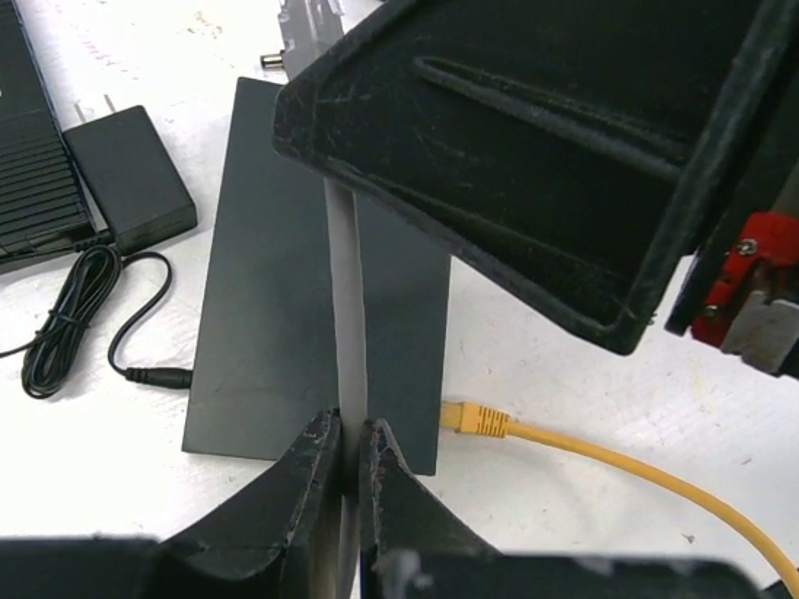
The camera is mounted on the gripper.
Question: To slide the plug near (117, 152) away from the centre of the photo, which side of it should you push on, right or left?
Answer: Right.

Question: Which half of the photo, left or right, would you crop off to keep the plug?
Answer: Right.

